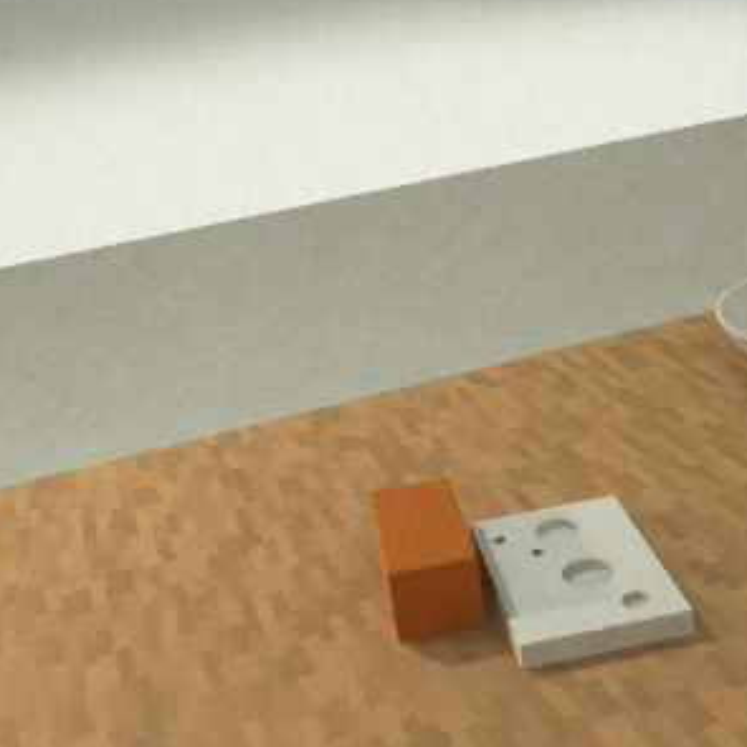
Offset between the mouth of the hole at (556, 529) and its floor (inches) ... 0.2
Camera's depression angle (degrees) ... 21
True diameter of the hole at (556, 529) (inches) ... 0.9
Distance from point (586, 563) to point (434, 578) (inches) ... 3.4
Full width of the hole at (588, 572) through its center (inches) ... 1.1
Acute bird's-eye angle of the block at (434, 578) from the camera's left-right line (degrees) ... 84
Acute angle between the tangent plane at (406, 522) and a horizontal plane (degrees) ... 0
